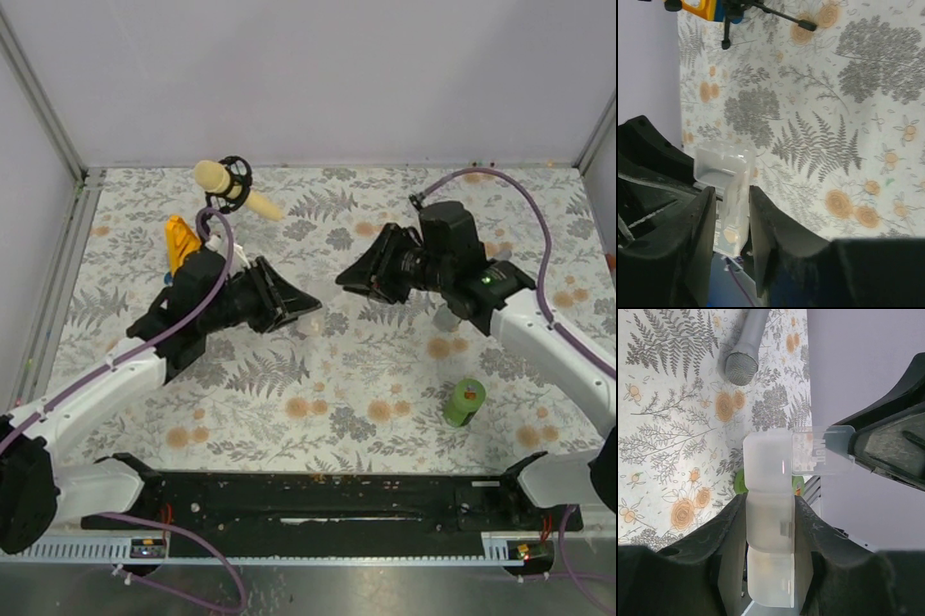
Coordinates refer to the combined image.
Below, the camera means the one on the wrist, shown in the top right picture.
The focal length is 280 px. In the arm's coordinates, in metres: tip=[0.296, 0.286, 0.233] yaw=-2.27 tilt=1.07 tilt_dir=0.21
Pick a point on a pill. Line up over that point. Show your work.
Pill: at (730, 236)
Spot straight below the gripper: (921, 134)
Error right in the picture: about -0.032 m
Error up in the picture: about -0.053 m
Picture right, in the arm's axes = (cos(yaw), sin(yaw)) = (cos(-2.27), sin(-2.27)) = (-0.644, -0.765)
Picture up, in the arm's axes = (-sin(yaw), cos(yaw)) = (0.765, -0.644)
Move = error right * picture right + error up * picture up = -0.032 * (-0.644, -0.765) + (-0.053) * (0.765, -0.644) = (-0.020, 0.059) m
Goal = tip + move = (0.296, 0.286) + (-0.020, 0.059) = (0.276, 0.345) m
Length of the move = sqrt((-0.020)^2 + 0.059^2) = 0.062 m
Lined up already (within 0.02 m)? 0.062 >= 0.02, so no
